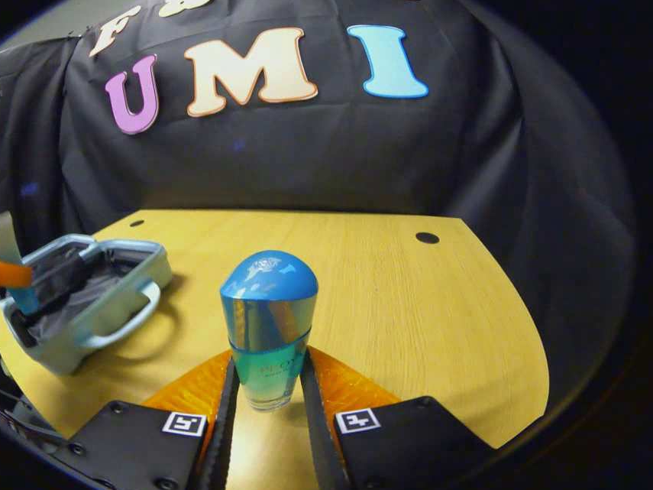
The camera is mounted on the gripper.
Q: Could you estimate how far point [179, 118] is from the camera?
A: Approximately 0.57 m.
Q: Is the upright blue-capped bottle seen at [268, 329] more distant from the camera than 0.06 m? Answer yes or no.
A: Yes.
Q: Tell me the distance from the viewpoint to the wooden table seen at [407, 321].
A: Approximately 0.34 m.
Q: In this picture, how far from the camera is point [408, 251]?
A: Approximately 0.53 m.
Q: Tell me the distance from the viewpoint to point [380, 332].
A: Approximately 0.33 m.
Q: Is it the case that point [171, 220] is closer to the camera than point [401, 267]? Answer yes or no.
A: No.
